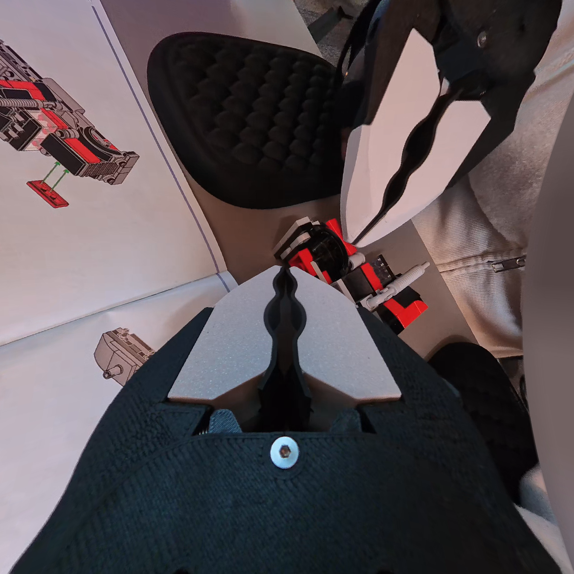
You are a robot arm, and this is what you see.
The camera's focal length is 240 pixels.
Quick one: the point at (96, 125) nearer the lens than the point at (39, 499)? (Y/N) N
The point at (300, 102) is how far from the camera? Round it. 7 inches
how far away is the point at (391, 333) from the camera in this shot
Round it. 3 inches
